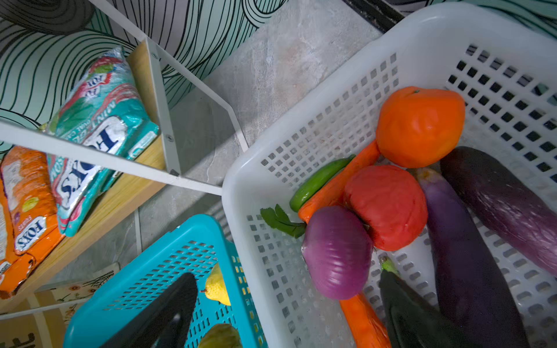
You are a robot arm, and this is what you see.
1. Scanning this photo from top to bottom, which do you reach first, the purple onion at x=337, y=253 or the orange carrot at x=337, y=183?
the orange carrot
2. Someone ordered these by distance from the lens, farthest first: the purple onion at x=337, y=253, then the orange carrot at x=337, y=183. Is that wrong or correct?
wrong
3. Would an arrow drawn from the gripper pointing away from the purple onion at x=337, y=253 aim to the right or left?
left
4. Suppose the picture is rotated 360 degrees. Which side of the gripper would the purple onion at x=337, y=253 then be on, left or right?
right
